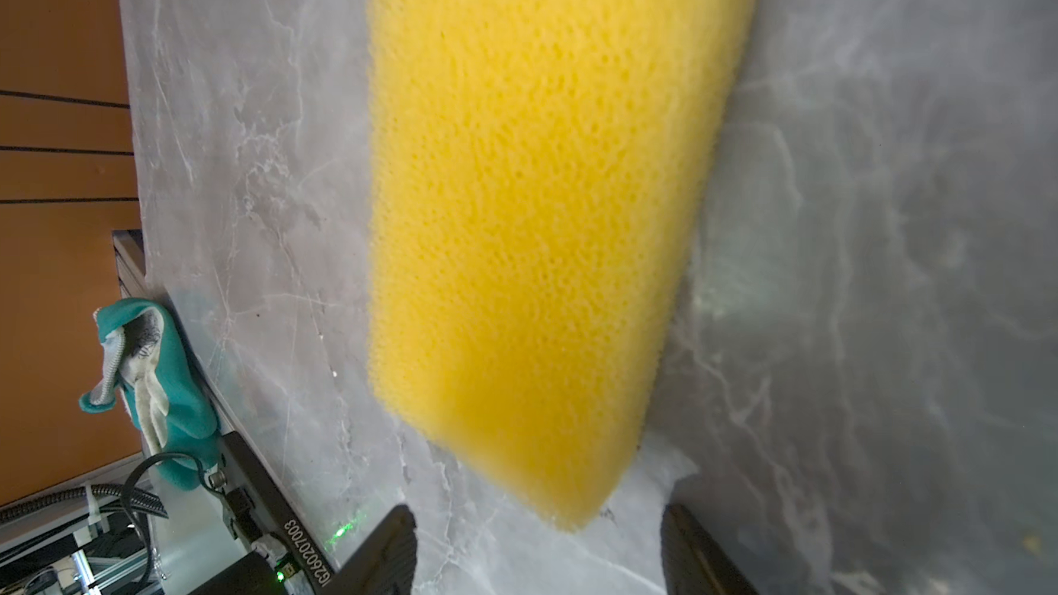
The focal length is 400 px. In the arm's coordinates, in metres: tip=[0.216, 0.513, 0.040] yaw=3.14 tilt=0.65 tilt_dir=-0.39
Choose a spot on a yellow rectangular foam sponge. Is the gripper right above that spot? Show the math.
Yellow rectangular foam sponge: at (535, 231)
Spot straight below the gripper: (576, 475)
Error right in the image ≈ 0.005 m, after correcting for the viewing angle (in raw pixels, the point is left of the landing spot)
Error up in the image ≈ 0.065 m
Image right, in the arm's axes = (cos(yaw), sin(yaw)) = (cos(3.14), sin(3.14)) = (-1.000, 0.002)
Image up, in the arm's axes = (-sin(yaw), cos(yaw)) = (-0.002, -1.000)
Move = error right × image right + error up × image up = 0.005 × (-1.000, 0.002) + 0.065 × (-0.002, -1.000) = (-0.005, -0.065) m
New position = tip + move = (0.216, 0.513) + (-0.005, -0.065) = (0.211, 0.448) m
Length of the move = √((-0.005)² + (-0.065)²) = 0.065 m
Lined up (within 0.02 m)? 0.065 ≥ 0.02, so no
